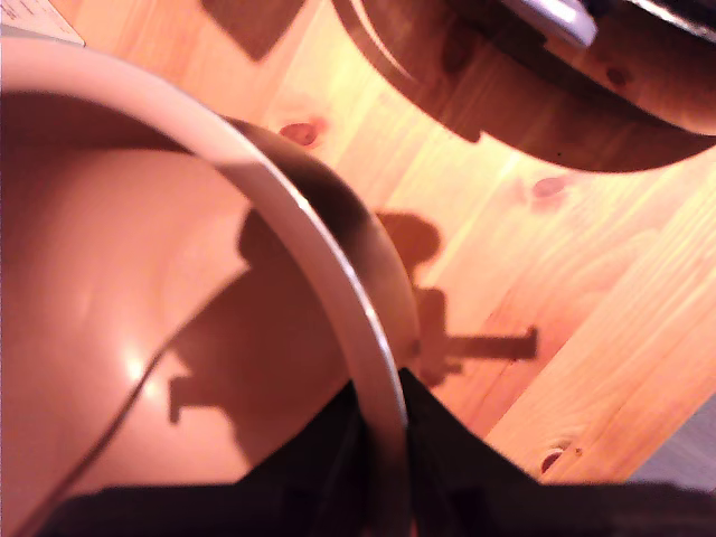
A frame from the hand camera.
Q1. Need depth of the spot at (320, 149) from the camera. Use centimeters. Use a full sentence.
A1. In camera coordinates, the spot at (320, 149) has a depth of 29.7 centimeters.

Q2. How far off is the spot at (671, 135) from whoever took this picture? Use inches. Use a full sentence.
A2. The estimated depth of the spot at (671, 135) from the camera is 10.2 inches.

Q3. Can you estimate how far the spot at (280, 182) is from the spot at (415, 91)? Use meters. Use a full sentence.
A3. Measured in 3D, the distance from the spot at (415, 91) to the spot at (280, 182) is 0.209 meters.

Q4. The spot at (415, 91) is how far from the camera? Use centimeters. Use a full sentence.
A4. The camera sees the spot at (415, 91) at a depth of 27.9 centimeters.

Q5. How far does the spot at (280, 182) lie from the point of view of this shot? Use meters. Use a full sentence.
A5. The camera is separated from the spot at (280, 182) by 0.092 meters.

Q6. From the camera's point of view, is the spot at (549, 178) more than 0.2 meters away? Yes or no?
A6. Yes.

